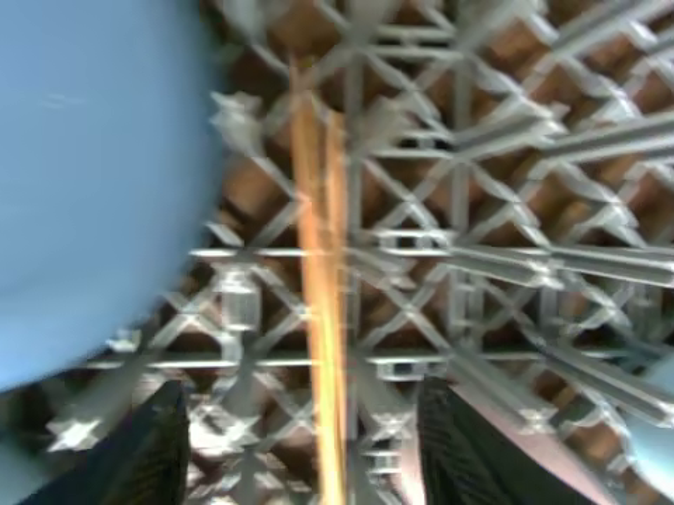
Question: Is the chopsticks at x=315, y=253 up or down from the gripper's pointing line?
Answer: Down.

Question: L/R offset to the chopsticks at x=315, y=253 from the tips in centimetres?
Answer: 0.3cm right.

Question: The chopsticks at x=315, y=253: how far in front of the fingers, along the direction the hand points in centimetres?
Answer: 13.5cm.

